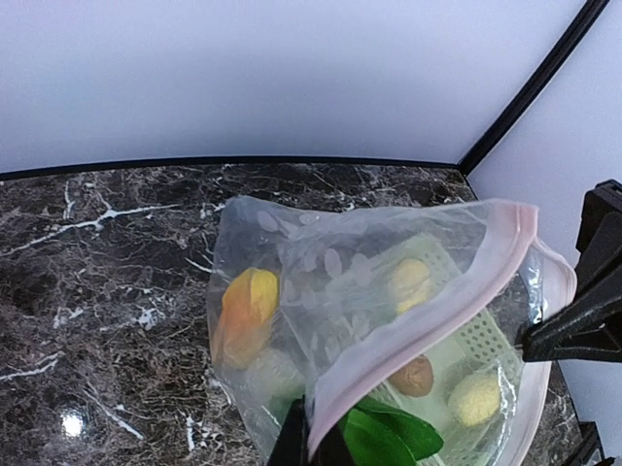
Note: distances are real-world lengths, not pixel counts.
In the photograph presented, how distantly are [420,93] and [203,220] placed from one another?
44.5 centimetres

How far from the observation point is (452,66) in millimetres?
513

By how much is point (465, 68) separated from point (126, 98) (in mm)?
579

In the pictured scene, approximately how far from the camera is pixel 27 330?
0.292 metres

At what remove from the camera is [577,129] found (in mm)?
512

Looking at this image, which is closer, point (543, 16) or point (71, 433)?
point (71, 433)

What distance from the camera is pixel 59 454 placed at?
0.772 ft

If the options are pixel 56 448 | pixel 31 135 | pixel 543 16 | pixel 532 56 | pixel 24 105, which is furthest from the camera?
pixel 532 56

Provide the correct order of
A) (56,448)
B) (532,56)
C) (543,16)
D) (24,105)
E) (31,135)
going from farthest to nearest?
(532,56) > (543,16) > (31,135) > (24,105) > (56,448)

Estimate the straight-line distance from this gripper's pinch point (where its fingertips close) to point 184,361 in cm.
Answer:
30.3

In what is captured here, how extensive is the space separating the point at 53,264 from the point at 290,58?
42.9 cm

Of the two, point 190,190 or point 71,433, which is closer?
point 71,433

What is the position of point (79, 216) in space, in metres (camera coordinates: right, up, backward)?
(-0.312, 0.026, -0.394)

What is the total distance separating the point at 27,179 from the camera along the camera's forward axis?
15.38 inches

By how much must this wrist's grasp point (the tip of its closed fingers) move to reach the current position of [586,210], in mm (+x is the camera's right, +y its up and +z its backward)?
(151, 67, -42)

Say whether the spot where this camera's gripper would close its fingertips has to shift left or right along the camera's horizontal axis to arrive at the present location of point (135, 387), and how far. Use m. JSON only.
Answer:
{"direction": "left", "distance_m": 0.187}

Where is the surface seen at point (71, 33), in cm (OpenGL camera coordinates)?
(-28.1, 24.4, -28.5)

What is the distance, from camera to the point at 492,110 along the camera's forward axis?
0.648 metres

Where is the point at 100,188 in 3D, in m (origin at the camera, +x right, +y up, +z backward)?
(-0.298, 0.067, -0.428)

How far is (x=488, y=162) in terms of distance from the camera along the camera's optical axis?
751 millimetres

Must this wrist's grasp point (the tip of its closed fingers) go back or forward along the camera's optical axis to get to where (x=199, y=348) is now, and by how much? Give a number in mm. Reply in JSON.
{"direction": "forward", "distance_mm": 268}

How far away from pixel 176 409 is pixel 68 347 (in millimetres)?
146

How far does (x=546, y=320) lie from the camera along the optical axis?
0.353 ft

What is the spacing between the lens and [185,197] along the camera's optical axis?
0.468m

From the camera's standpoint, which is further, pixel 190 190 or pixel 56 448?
pixel 190 190

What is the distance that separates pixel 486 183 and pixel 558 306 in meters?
0.770

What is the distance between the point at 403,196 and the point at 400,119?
0.152 meters
